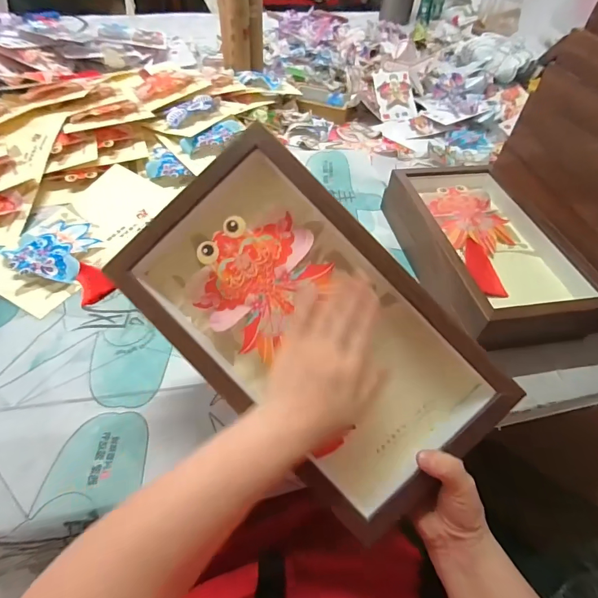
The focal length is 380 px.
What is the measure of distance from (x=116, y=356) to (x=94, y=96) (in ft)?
2.178

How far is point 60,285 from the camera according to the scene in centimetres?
58.2

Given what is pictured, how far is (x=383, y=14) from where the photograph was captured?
5.450 ft

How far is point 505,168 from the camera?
2.225 feet

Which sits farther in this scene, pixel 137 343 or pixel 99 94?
pixel 99 94

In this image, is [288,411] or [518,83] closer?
[288,411]

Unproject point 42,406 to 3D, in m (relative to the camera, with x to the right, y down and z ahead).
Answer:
(-0.316, 0.132, 0.466)

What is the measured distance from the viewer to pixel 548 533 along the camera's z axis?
3.435 ft

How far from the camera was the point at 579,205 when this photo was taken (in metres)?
0.547

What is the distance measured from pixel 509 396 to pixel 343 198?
550 millimetres

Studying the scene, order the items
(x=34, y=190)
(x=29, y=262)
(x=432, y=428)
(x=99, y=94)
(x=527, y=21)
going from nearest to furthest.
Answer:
(x=432, y=428) < (x=29, y=262) < (x=34, y=190) < (x=99, y=94) < (x=527, y=21)

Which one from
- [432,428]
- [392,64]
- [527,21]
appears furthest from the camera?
[527,21]

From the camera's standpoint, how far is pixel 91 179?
74.2cm

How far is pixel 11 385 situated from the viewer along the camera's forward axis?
48.0 centimetres

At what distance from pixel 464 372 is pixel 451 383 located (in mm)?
17

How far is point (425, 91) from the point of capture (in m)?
1.135

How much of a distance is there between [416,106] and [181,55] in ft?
2.622

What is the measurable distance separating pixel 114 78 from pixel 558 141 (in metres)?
1.021

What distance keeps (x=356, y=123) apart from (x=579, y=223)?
0.634 m

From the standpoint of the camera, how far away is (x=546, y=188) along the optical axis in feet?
1.973

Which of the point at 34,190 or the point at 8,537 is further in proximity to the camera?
the point at 34,190

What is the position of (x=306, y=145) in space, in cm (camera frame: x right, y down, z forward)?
(1.8, -36.9, 90.8)

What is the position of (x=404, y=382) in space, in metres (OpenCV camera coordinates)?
(0.105, 0.083, 0.376)
